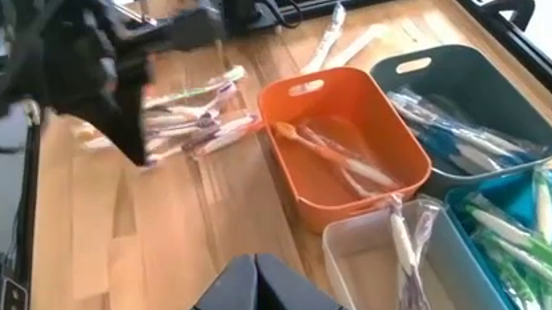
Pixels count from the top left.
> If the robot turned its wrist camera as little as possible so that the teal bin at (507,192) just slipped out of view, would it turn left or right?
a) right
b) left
b
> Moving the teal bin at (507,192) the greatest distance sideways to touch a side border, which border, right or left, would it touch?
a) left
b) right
a
